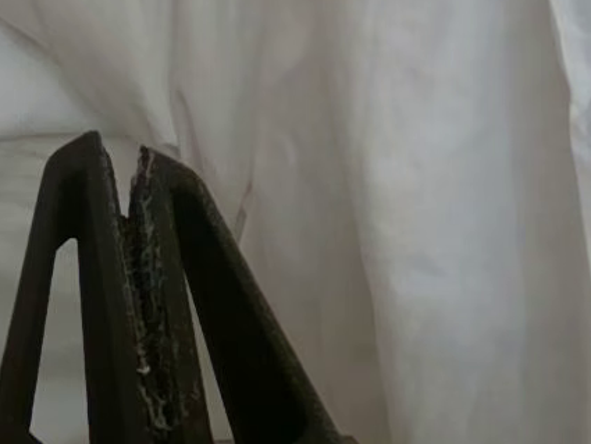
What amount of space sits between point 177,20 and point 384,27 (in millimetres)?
86

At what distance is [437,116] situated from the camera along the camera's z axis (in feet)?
0.709

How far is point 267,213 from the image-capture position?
266mm

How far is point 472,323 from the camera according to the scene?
8.52 inches

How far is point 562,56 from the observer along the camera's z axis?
0.668 feet

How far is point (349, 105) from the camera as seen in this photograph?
0.726 feet

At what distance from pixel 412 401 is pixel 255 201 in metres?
0.076

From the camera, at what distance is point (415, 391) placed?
222 mm

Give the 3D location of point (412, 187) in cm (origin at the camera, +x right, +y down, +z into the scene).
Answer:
(2.5, -0.8, 21.6)

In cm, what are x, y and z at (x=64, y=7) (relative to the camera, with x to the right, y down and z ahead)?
(-7.5, -7.1, 28.8)

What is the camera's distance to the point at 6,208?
33.8cm

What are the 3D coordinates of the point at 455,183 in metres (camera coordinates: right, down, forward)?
(0.034, -0.009, 0.216)

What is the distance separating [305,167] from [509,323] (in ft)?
0.222

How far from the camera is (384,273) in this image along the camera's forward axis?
0.712 ft

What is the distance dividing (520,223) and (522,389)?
0.119ft

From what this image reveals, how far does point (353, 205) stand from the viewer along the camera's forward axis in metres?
0.221

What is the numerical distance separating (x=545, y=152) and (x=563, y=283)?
28 mm
